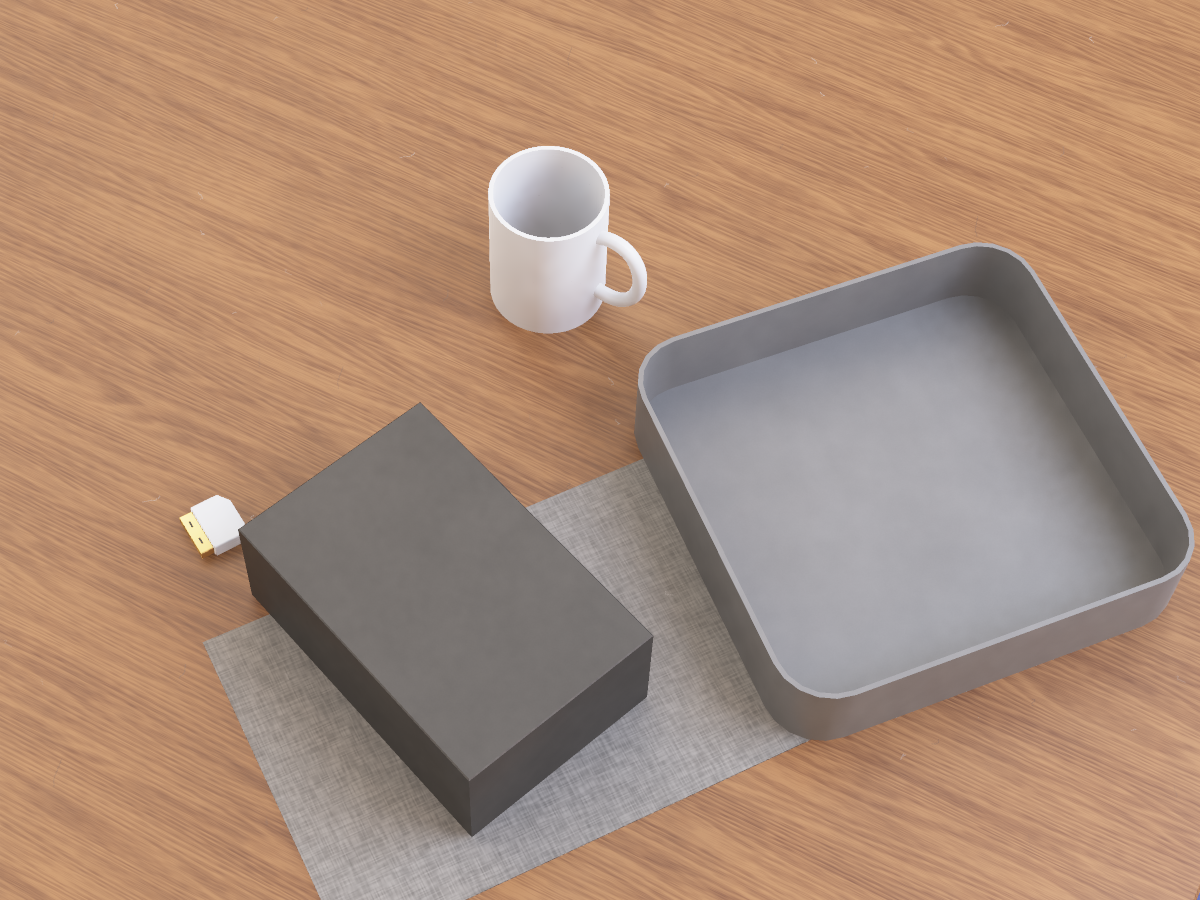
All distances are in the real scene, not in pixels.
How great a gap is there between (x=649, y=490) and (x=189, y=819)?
14.42 inches

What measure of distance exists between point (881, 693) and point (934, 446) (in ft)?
0.713

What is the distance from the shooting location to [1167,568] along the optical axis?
1454 millimetres

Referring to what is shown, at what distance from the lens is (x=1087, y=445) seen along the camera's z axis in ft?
4.950

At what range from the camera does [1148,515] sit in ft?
4.789

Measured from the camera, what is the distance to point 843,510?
1476 mm

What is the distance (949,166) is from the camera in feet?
5.378

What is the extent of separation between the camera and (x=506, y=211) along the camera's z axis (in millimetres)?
1537

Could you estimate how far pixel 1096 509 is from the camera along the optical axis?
1482 millimetres

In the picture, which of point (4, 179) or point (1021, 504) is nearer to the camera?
point (1021, 504)

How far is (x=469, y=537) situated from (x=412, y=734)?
4.98 inches

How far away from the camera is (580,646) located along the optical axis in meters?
1.326

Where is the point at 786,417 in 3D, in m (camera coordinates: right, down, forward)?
(0.126, -0.022, 1.514)

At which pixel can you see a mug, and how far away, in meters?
(558, 266), 1.486 meters

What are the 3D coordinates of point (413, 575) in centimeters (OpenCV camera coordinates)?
(-11.2, 7.5, 134.8)

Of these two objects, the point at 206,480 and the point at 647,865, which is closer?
the point at 647,865

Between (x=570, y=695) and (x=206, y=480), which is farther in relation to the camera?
(x=206, y=480)

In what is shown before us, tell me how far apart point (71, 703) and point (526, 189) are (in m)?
0.458

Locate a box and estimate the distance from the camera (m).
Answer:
(447, 615), 1.335 m
